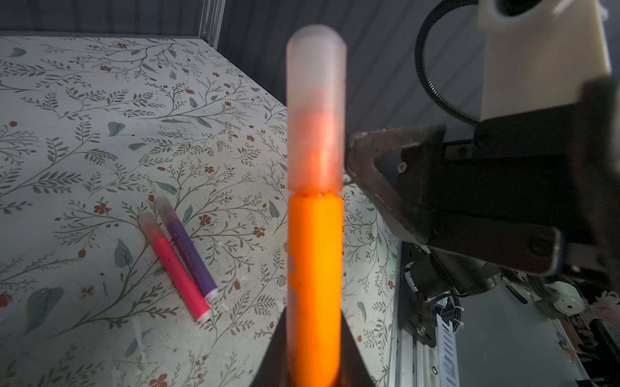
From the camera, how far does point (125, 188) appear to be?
269mm

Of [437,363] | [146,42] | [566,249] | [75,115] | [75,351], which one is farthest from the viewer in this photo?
[146,42]

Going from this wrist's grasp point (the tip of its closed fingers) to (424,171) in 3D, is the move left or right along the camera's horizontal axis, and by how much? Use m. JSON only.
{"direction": "right", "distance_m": 0.066}

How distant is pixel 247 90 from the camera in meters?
0.556

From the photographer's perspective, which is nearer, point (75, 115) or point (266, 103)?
point (75, 115)

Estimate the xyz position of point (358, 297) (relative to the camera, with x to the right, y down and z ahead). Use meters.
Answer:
(0.076, 0.153, 0.344)

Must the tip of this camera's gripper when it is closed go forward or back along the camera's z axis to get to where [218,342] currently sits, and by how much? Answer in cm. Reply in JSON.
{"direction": "forward", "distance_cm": 13.0}

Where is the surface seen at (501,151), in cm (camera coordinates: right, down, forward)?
(9.4, -1.9, 10.7)

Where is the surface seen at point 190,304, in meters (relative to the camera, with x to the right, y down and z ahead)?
(-0.123, 0.107, 0.223)

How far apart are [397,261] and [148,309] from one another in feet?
1.336

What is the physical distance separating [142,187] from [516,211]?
0.361 m

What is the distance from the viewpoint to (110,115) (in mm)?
320

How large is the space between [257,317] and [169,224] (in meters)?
0.147

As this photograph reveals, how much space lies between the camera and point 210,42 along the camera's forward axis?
0.657 m

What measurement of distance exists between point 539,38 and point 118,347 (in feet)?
1.131

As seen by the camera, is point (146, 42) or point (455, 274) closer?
point (455, 274)

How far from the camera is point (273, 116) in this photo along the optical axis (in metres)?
0.543

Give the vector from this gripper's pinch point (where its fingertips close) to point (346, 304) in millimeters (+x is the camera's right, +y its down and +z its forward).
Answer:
(54, 104, 229)

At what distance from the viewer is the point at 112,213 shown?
246mm

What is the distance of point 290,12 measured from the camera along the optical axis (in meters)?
0.559

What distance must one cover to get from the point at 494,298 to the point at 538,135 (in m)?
0.628

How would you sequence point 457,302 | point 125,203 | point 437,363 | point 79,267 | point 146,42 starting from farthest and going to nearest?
1. point 146,42
2. point 457,302
3. point 437,363
4. point 125,203
5. point 79,267

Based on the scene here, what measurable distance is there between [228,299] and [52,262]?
0.161 m

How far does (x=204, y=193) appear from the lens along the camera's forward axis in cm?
32.0

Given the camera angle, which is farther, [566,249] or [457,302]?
[457,302]

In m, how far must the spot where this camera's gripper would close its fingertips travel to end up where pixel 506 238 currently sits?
0.097

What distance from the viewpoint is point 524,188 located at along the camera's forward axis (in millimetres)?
101
